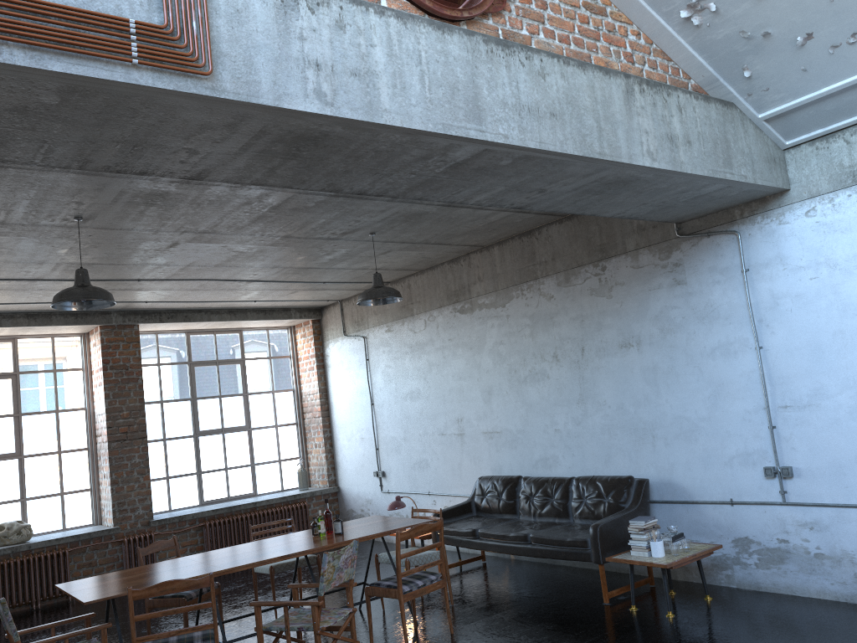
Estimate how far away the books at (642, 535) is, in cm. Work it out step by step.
Opposite edges: (629, 536), (651, 535)
Real size ≈ 19.8 cm
Apparent size = √((651 - 629)² + (536 - 535)²) = 22 px
Focal length ≈ 740 px
Distance from the camera = focal length · real size / apparent size = 740 · 19.8 / 22 = 666.0 cm
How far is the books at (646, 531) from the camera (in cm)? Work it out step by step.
Opposite edges: (628, 531), (661, 529)
Real size ≈ 29.5 cm
Apparent size = √((661 - 628)² + (531 - 529)²) = 33 px
Distance from the camera = focal length · real size / apparent size = 740 · 29.5 / 33 = 661.5 cm
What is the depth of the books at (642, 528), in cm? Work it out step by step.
Opposite edges: (628, 530), (659, 526)
Real size ≈ 28.1 cm
Apparent size = √((659 - 628)² + (530 - 526)²) = 31 px
Distance from the camera = focal length · real size / apparent size = 740 · 28.1 / 31 = 670.8 cm
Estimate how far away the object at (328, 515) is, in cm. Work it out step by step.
Opposite edges: (325, 499), (330, 536)
Real size ≈ 35.6 cm
Apparent size = √((330 - 325)² + (536 - 499)²) = 37 px
Distance from the camera = focal length · real size / apparent size = 740 · 35.6 / 37 = 712.0 cm
